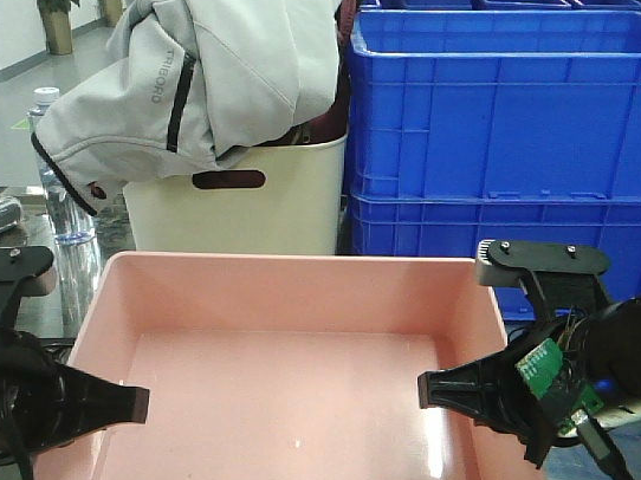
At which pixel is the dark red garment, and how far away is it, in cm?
(332, 127), 63.8 cm
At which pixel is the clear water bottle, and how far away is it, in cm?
(68, 213), 87.4 cm
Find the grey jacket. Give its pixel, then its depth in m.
(215, 52), 0.482 m
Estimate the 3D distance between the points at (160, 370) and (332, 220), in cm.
25.3
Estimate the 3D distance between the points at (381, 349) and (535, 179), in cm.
26.1
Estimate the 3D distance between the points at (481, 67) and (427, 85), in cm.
5.8
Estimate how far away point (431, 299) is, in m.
0.528
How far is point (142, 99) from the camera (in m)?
0.486
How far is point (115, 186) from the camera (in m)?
0.564
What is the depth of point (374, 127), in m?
0.615
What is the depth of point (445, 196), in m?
0.642
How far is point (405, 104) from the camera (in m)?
0.603
